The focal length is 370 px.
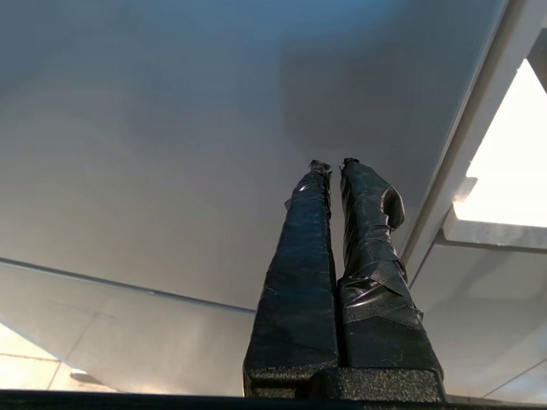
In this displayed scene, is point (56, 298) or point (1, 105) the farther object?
point (56, 298)

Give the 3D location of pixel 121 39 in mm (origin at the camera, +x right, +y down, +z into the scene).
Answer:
(-70, -76, 176)

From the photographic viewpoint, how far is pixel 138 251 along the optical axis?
0.34 meters

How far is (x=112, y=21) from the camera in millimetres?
171

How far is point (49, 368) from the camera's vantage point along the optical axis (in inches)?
43.96

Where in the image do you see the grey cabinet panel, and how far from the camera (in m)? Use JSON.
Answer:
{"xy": [125, 171], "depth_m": 0.253}

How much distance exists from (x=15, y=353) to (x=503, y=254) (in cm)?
133.5

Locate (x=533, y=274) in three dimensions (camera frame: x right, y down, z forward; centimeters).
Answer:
(34.0, 9.1, 46.4)

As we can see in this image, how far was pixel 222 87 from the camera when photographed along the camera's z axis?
183 mm

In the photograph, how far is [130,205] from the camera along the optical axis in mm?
286

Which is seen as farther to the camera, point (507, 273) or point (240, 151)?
point (507, 273)

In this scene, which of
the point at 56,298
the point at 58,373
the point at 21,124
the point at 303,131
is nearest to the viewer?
the point at 303,131

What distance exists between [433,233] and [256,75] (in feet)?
1.10

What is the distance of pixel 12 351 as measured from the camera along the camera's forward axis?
115.4 cm

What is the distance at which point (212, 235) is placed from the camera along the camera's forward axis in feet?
0.97

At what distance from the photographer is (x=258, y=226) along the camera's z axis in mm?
271

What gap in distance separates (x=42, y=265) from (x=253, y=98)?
0.36 metres

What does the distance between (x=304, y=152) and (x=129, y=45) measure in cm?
10.0
